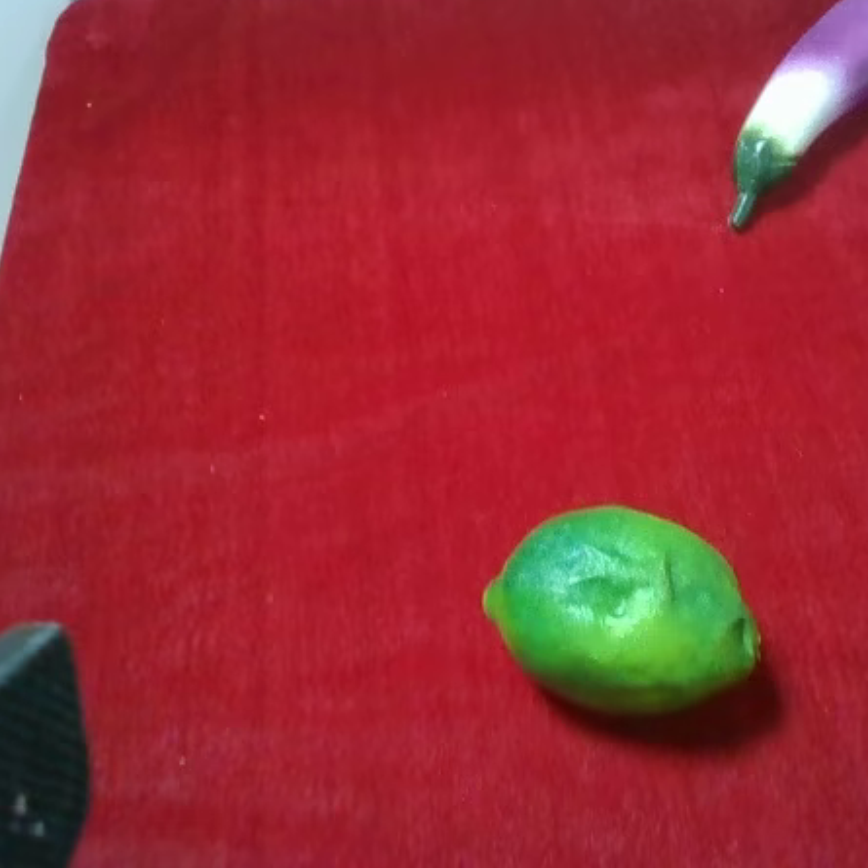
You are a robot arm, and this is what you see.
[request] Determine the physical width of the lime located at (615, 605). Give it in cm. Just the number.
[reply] 7.2
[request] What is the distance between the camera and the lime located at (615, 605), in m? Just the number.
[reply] 0.355
